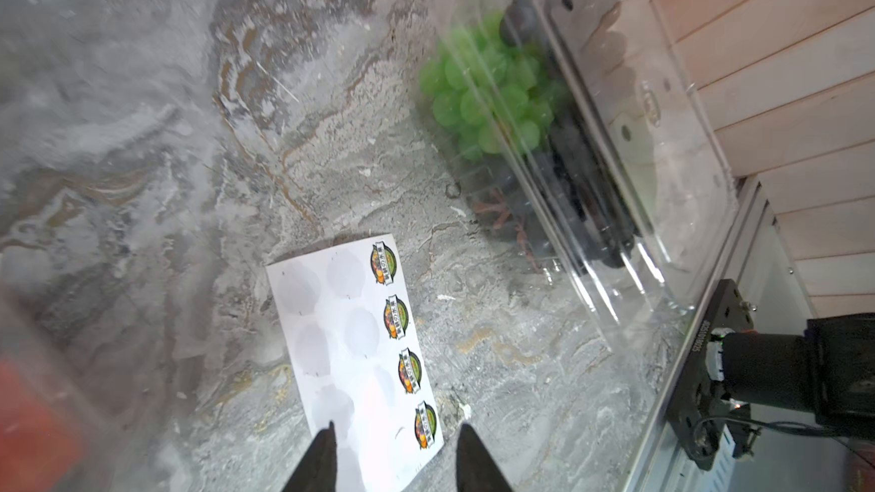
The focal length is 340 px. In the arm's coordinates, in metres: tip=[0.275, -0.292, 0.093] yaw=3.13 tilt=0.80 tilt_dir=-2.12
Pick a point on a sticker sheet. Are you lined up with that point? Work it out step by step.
Sticker sheet: at (339, 289)
Spot straight below the gripper: (321, 391)
Offset right in the picture ≈ 0.007 m
Offset up in the picture ≈ 0.046 m
Picture right, in the arm's axes = (cos(yaw), sin(yaw)) = (cos(3.13), sin(3.13)) = (-1.000, 0.012)
Picture up, in the arm's axes = (-sin(yaw), cos(yaw)) = (-0.012, -1.000)
Move = offset right · picture right + offset up · picture up = 0.007 · (-1.000, 0.012) + 0.046 · (-0.012, -1.000) = (-0.008, -0.046) m
New position = tip + move = (0.275, -0.292) + (-0.008, -0.046) = (0.267, -0.338) m
Distance to move = √((-0.008)² + (-0.046)²) = 0.047 m
Lined up (within 0.02 m)? 0.047 ≥ 0.02, so no
